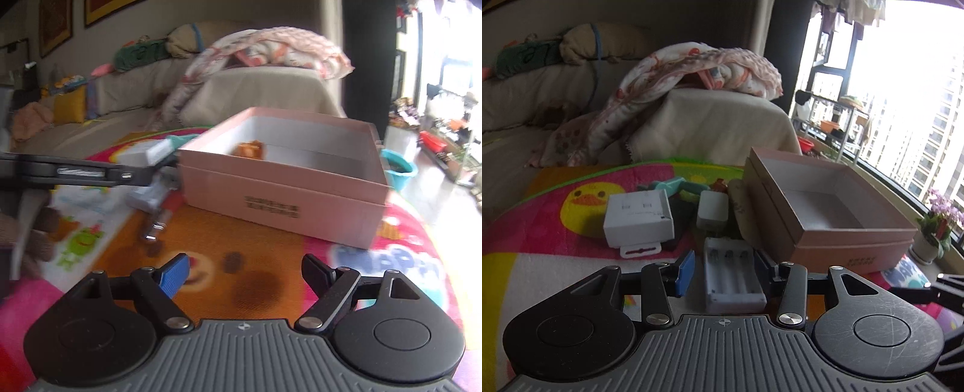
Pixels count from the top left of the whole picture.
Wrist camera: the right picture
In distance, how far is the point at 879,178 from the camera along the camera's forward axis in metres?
1.849

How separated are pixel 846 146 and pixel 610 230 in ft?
7.910

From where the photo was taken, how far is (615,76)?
0.765m

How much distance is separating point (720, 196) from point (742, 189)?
4.7 cm

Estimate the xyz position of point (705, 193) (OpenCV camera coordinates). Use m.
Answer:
(-0.022, -0.006, 0.267)

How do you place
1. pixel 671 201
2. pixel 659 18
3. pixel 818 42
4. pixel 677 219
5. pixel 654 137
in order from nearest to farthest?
1. pixel 677 219
2. pixel 671 201
3. pixel 654 137
4. pixel 659 18
5. pixel 818 42

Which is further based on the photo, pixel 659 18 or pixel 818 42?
pixel 818 42

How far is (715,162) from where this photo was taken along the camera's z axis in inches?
17.41

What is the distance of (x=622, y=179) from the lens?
0.313 m

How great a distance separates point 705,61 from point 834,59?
2706 millimetres

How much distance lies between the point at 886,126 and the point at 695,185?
2425 millimetres

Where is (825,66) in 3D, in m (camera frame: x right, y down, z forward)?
(1.309, -1.728, 2.349)

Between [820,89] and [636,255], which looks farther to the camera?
[820,89]

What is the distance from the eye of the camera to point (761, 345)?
4.9 cm

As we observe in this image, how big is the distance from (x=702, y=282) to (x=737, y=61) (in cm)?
40.5

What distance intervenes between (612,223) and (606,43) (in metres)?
0.909

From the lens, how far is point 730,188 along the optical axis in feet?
1.004

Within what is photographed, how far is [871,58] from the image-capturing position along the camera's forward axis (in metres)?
1.727

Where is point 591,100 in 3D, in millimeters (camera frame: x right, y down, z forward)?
(-564, -420, 771)

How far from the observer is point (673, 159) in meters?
0.415

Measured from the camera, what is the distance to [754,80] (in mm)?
454

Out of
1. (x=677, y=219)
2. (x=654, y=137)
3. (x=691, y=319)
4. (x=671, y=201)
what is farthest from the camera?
(x=654, y=137)
